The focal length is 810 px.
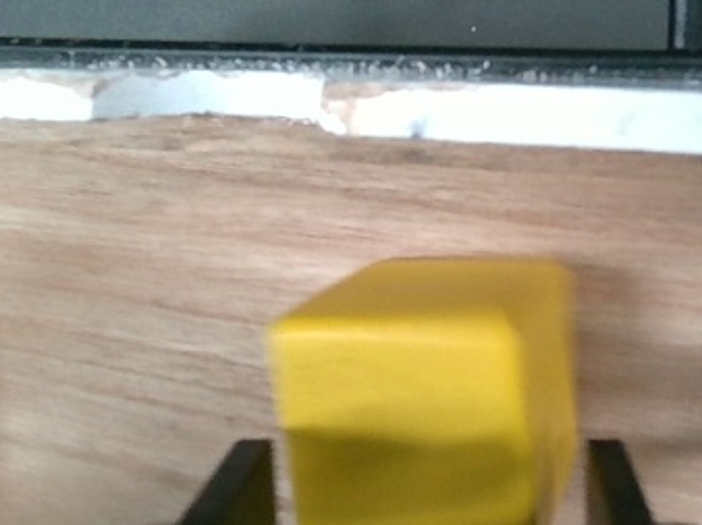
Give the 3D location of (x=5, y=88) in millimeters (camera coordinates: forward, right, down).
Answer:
(140, -57, -29)

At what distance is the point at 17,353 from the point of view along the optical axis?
241 millimetres

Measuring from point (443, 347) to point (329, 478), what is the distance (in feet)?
0.110

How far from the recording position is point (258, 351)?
21.4cm

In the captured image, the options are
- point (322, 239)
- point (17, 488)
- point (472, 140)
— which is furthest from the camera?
point (17, 488)

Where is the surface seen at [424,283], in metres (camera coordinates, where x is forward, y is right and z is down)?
(0.168, 0.016, 0.004)

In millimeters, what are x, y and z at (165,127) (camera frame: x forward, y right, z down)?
(145, -32, -24)

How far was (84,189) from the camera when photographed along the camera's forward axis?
218 millimetres

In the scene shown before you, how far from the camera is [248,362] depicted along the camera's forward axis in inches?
8.51

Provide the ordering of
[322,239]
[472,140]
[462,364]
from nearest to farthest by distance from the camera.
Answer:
[472,140], [462,364], [322,239]

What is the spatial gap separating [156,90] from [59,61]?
0.096 feet

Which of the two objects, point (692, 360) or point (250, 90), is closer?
point (250, 90)

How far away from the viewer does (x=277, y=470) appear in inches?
8.59

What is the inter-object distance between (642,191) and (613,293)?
25 millimetres

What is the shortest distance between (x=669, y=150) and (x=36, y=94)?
101mm

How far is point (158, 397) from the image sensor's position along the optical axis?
9.03 inches

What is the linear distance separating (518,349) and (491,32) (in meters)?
0.168

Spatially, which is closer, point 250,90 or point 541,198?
point 250,90

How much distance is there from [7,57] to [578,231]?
0.121m

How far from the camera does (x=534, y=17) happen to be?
268 mm

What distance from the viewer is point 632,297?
0.177 metres

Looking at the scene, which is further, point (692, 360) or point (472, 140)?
point (692, 360)

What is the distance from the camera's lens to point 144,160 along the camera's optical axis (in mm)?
209
